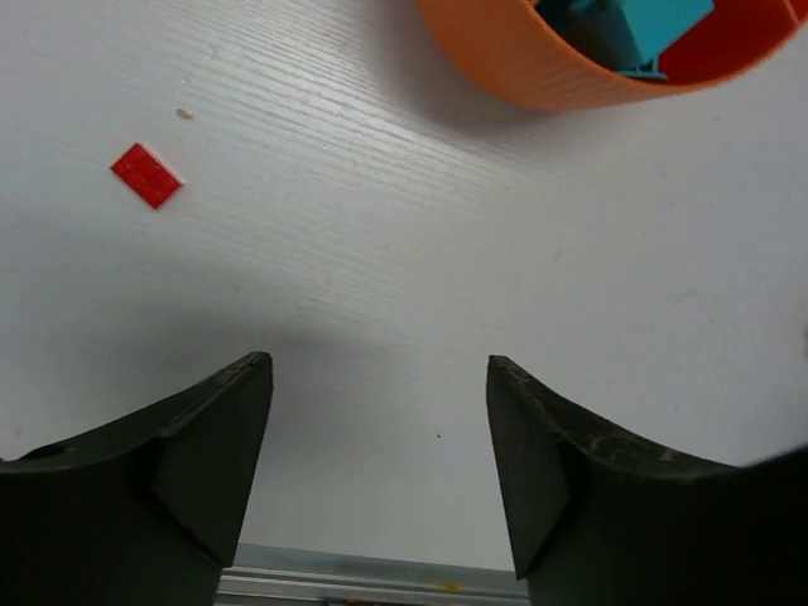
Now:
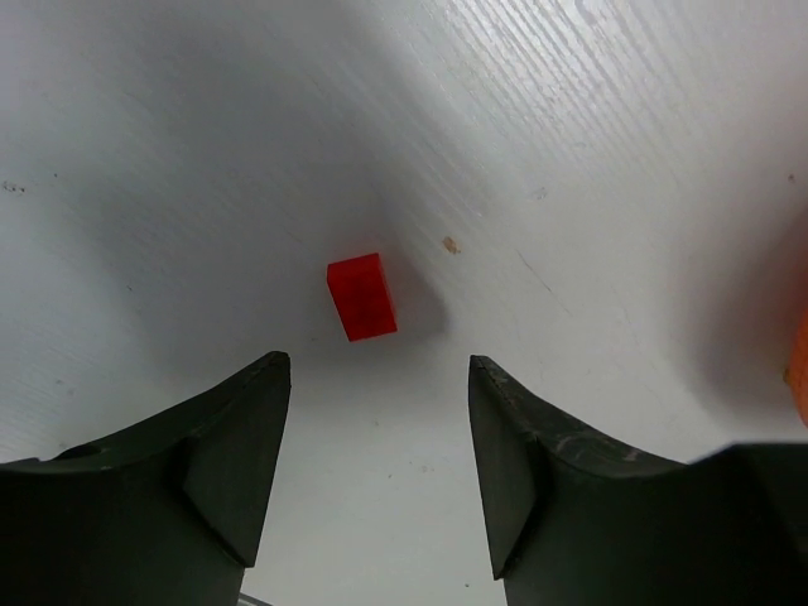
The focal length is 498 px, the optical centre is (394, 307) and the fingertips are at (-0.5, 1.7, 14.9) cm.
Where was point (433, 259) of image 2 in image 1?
[178, 129]
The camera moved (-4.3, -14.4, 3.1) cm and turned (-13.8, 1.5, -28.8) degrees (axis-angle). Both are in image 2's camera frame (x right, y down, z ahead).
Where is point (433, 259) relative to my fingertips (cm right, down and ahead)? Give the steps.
Match in image 1: (178, 129)
Lens distortion: small
Without the rotation = (178, 129) rotated by (13.8, -1.5, 28.8) degrees = (292, -126)
Disparity in y = -126 - 259 = -385 px
Pixels from centre = -126 - 307 = -433 px
Depth = (focal length * move down - pixels from centre * move ahead) / disparity = (498 * (-14.4) - (-433) * 3.1) / (-385) = (-7171.2 - (-1342.3)) / (-385) = -5828.9 / (-385) = 15.1 cm
Right of the camera = (x - centre x) * depth / focal length = (433 - 394) * 15.1 / 498 = 1.2 cm
Down from the camera = (y - centre y) * depth / focal length = (259 - 307) * 15.1 / 498 = -1.5 cm
Offset = (right, down, depth) - fingertips = (1.2, -1.5, 15.1) - (-0.5, 1.7, 14.9) = (1.7, -3.2, 0.2) cm
Would closing now pinch that exact spot? no
